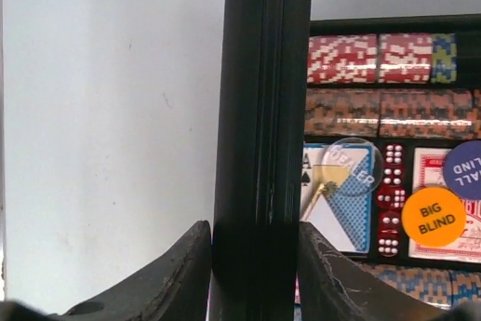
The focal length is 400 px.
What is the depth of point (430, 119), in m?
0.31
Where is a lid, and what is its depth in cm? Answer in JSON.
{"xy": [256, 98], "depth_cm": 13.5}
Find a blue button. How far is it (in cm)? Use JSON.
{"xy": [475, 168], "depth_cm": 31.3}
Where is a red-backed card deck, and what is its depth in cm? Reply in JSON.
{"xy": [479, 230], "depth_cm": 31.7}
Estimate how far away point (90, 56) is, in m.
0.43
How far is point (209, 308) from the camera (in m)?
0.14
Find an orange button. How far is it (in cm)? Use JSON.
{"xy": [433, 216], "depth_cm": 32.1}
